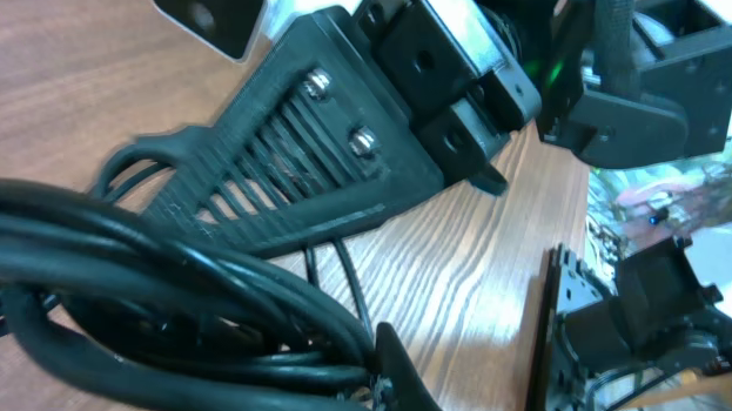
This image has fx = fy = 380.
How far does the spot at pixel 375,129 lie from the point of view of this shot in inches?
Answer: 4.2
For this image, determine the depth of the spot at pixel 378,215. Report lengths in inches.
Answer: 4.1
Can you tell how far the spot at pixel 385,302 is from the camera in inches?
Answer: 13.5
